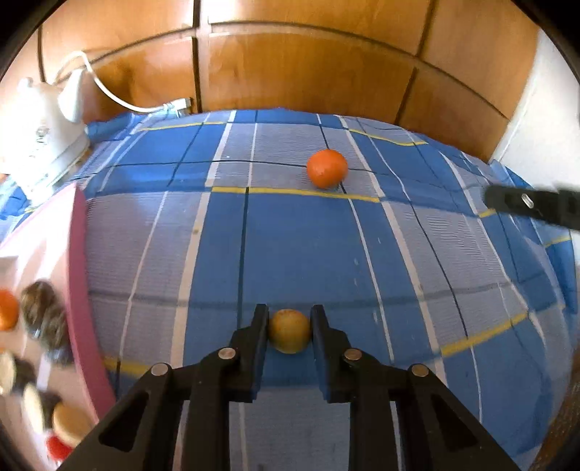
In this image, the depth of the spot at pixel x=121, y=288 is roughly 123 millimeters.
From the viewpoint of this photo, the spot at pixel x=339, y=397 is 65 millimeters away.
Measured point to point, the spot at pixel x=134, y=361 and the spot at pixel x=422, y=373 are 147 millimeters apart.
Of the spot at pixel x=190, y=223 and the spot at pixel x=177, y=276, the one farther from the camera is the spot at pixel x=190, y=223.
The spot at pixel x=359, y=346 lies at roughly 124 millimeters from the camera.
